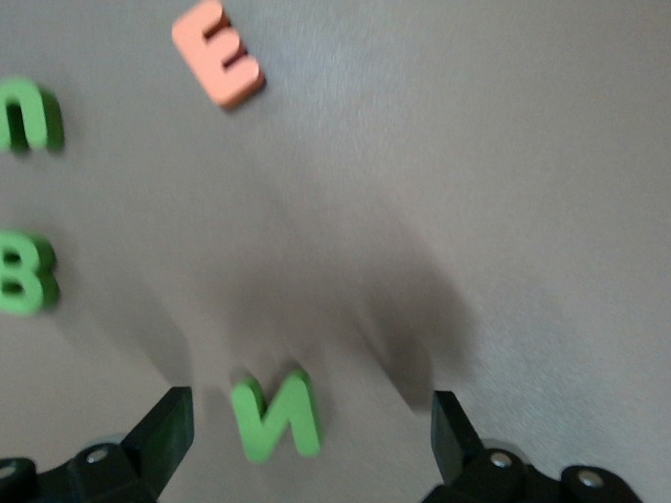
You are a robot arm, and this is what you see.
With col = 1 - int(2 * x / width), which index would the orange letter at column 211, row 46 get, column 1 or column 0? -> column 1
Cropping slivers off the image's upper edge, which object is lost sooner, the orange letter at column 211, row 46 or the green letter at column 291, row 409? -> the orange letter
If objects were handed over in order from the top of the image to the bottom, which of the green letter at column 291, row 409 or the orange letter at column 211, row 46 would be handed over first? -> the orange letter
